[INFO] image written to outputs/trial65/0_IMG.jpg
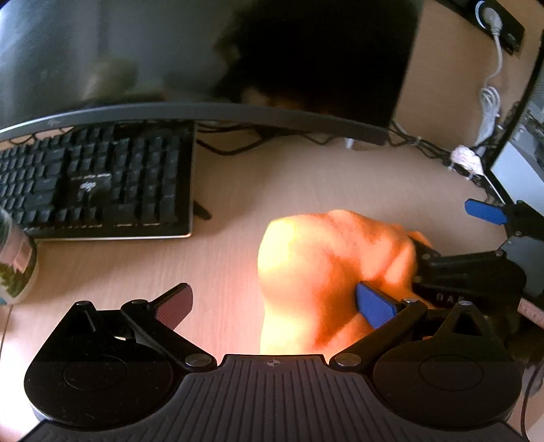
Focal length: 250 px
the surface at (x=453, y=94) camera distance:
14.1 inches
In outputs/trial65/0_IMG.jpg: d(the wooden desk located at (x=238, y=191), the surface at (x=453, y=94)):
18.1 inches
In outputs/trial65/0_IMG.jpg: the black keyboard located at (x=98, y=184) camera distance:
8.3 inches
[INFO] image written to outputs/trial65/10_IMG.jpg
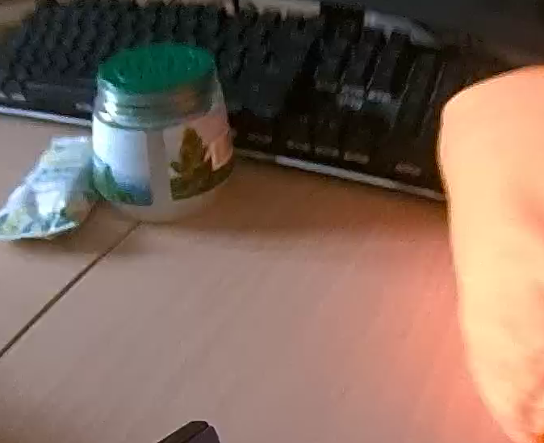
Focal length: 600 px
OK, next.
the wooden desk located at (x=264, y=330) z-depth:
11.1 inches
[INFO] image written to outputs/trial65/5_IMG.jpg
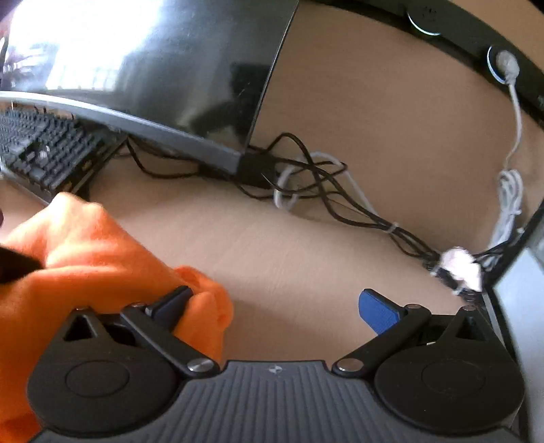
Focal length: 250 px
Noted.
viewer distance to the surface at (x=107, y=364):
1.9 inches
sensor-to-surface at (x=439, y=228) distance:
13.1 inches
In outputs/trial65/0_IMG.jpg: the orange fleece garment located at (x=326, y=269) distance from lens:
5.4 inches
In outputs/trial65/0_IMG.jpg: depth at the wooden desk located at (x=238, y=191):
11.2 inches
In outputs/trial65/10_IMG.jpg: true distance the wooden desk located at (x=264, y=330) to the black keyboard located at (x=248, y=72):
7.7 inches
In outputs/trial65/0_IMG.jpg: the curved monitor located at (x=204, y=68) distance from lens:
7.0 inches
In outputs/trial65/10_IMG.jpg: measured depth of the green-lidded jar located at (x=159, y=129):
12.2 inches
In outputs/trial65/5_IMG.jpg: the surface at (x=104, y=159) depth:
10.8 inches
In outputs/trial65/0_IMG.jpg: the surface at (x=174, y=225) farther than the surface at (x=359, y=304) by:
3.3 inches
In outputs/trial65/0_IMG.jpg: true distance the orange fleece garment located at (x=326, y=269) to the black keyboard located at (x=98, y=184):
8.9 inches
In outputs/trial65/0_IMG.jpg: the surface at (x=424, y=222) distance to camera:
11.8 inches
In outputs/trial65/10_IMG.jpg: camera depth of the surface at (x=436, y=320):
11.3 inches
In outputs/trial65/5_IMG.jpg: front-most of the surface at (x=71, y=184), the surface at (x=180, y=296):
the surface at (x=180, y=296)
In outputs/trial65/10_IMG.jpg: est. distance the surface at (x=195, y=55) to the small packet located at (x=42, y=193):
4.7 inches
